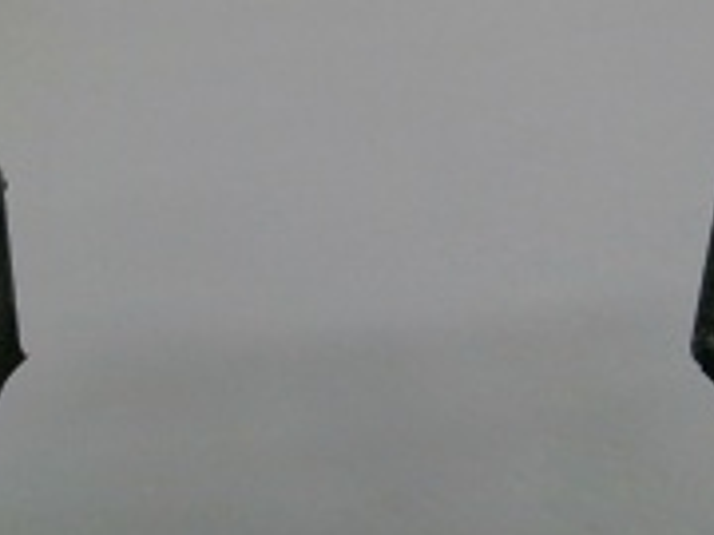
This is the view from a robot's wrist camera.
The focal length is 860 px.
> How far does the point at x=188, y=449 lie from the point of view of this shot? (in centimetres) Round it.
16 cm.
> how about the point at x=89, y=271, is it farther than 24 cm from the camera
No.
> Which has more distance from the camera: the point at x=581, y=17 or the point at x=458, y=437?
The point at x=581, y=17.
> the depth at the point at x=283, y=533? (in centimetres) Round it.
15 cm.
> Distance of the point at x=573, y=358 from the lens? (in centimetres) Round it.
17 cm.
